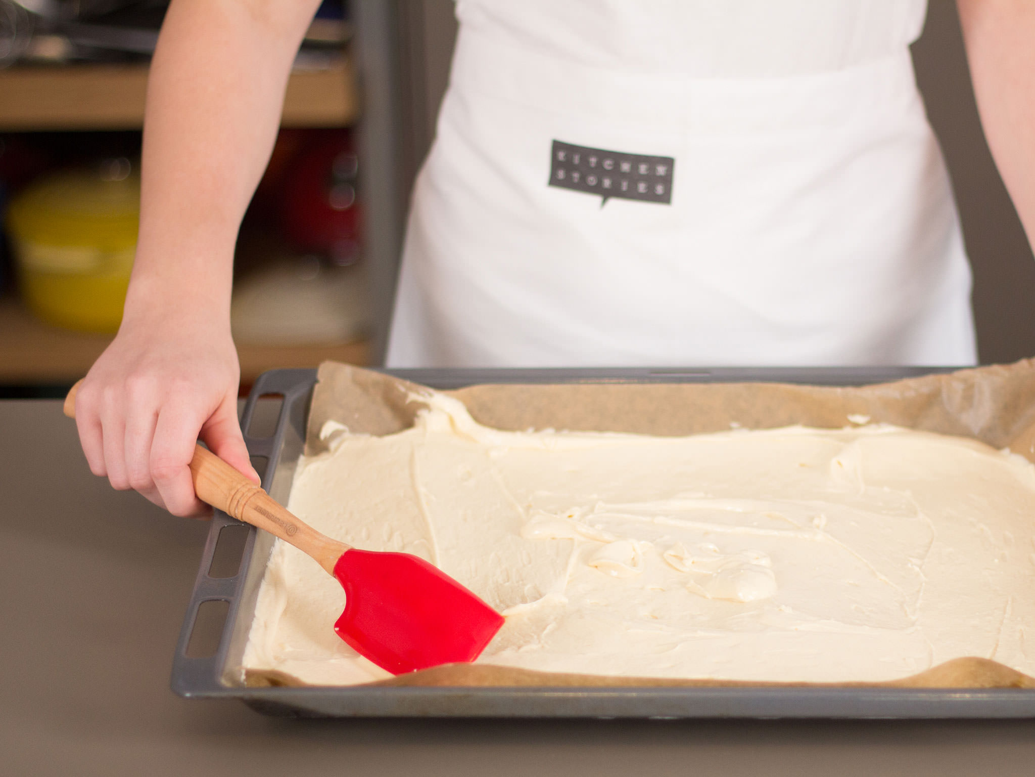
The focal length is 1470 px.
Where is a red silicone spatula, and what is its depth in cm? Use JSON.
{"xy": [372, 583], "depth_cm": 79.4}
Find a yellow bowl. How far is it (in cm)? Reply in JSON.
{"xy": [76, 247], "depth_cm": 164.7}
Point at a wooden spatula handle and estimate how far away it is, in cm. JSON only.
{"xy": [248, 503], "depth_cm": 81.8}
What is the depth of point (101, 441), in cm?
83.4
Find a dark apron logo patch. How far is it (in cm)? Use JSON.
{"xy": [612, 173], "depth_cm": 104.3}
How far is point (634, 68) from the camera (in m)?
1.031
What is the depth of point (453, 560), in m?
0.870
